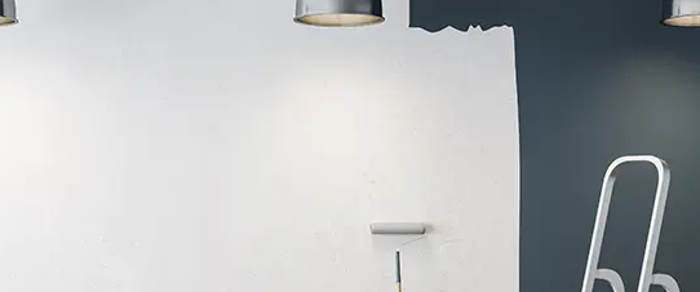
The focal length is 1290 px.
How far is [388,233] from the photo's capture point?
495cm

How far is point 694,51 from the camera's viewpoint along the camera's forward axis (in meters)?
4.97

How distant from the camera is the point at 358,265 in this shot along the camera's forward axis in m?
4.96

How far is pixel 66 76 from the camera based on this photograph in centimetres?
496

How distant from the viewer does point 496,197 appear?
4.96 m

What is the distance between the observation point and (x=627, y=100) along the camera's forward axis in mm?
4971

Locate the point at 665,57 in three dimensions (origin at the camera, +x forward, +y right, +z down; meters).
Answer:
(4.97, 1.21, -0.34)

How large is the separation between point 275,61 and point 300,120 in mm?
248

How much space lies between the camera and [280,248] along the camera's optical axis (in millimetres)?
4961

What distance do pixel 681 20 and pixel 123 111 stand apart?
6.91 feet

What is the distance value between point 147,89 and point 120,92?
0.34ft

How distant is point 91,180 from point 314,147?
87 cm

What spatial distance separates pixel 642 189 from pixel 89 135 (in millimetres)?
2138

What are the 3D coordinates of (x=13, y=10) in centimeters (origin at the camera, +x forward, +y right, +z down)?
(460, -120, -48)

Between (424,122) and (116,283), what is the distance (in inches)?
52.7

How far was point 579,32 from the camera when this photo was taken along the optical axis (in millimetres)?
4986

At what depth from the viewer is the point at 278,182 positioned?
4.96 metres

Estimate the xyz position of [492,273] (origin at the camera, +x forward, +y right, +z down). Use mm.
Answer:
(4966, 551, 492)
